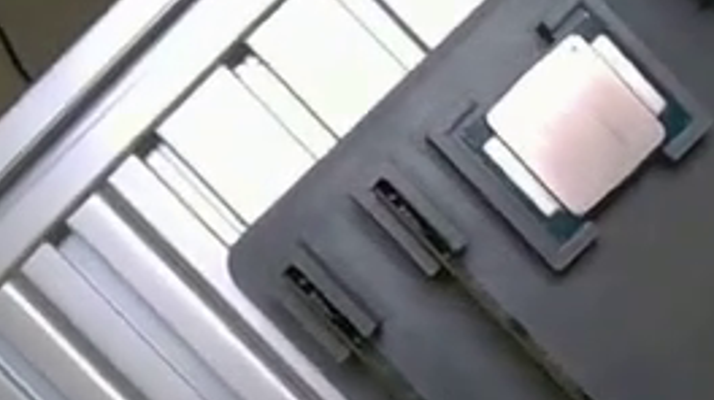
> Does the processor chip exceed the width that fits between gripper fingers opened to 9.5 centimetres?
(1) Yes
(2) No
(2)
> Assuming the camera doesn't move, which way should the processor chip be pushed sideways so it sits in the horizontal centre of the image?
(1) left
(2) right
(1)
